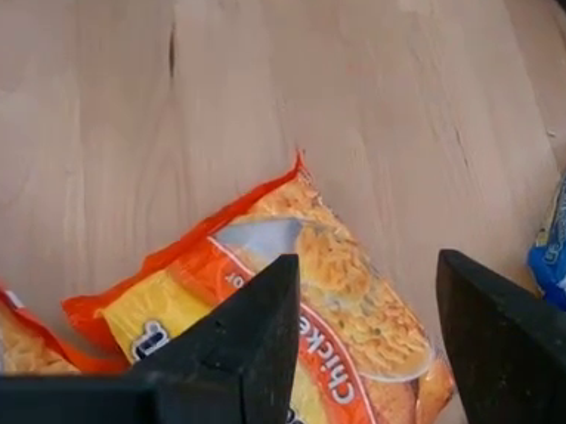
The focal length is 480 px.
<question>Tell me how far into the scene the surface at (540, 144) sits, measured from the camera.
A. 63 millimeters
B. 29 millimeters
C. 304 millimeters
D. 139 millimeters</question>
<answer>C</answer>
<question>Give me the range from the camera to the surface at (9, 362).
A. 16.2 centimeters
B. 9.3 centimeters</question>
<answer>A</answer>
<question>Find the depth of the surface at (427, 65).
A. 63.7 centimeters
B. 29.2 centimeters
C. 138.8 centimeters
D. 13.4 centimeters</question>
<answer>B</answer>
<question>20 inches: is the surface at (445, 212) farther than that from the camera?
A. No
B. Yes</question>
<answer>A</answer>
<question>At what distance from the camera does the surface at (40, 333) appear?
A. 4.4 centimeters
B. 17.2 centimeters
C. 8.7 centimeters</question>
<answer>B</answer>
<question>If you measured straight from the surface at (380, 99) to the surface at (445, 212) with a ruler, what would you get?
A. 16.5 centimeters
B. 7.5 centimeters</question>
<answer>B</answer>
